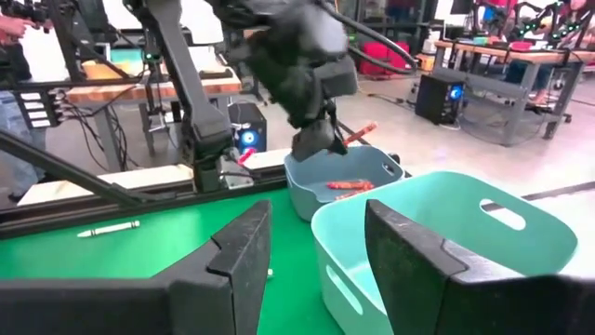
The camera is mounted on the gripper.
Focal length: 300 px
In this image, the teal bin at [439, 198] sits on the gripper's right.
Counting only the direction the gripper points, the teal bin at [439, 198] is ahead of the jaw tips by 324 millimeters.
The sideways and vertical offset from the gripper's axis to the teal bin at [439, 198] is 211 millimeters right and 157 millimeters down.
